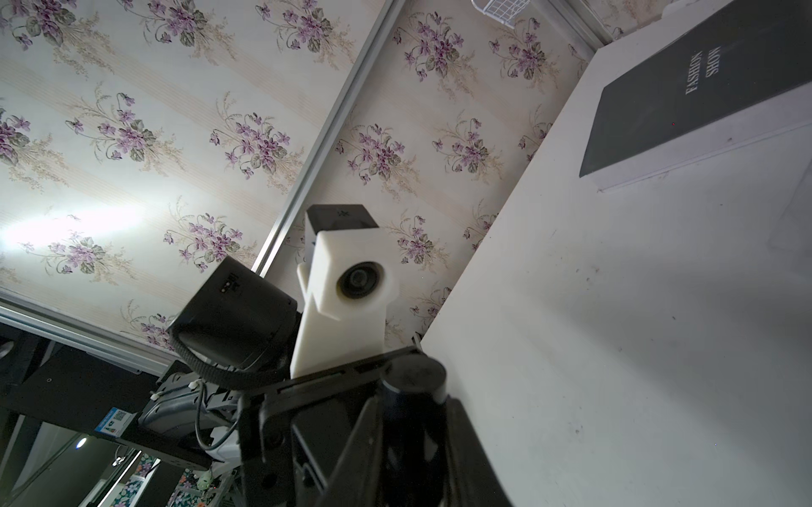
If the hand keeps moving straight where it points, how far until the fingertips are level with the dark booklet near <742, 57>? Approx. 0.267 metres.
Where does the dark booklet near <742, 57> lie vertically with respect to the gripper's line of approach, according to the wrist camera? 0.123 metres up.
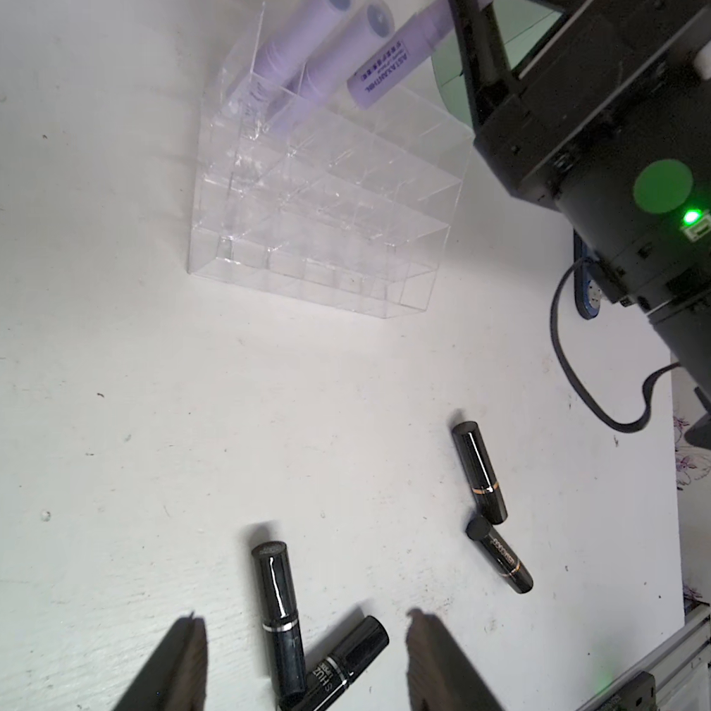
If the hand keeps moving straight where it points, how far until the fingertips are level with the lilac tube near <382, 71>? Approx. 0.196 metres.
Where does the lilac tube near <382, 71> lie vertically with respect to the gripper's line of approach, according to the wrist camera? 0.105 metres up.
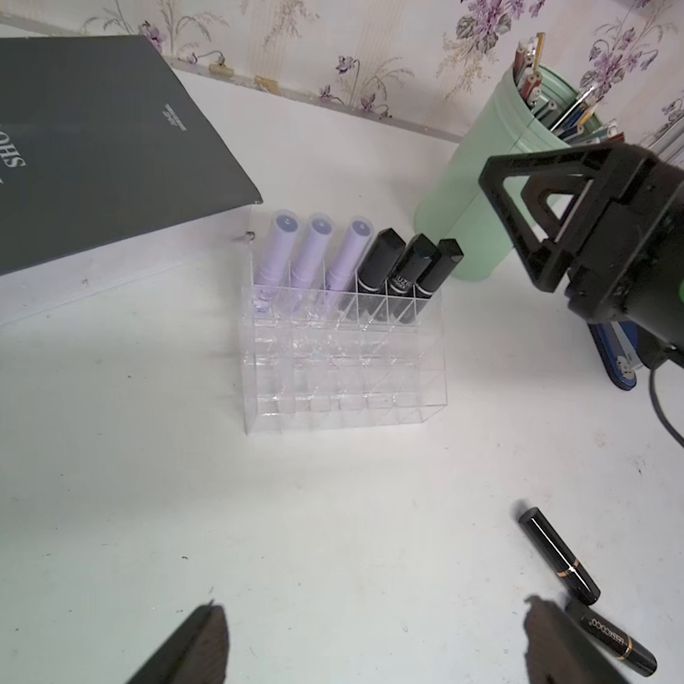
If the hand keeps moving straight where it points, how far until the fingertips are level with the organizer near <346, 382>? Approx. 0.244 metres.
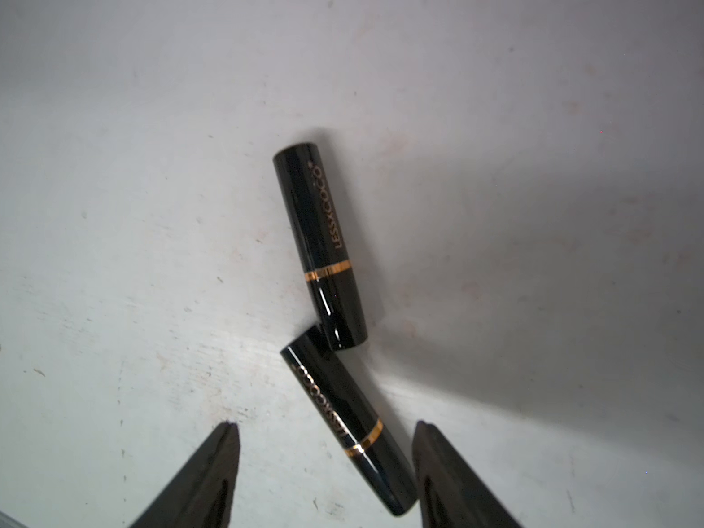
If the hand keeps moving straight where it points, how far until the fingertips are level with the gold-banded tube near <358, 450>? Approx. 0.018 metres.
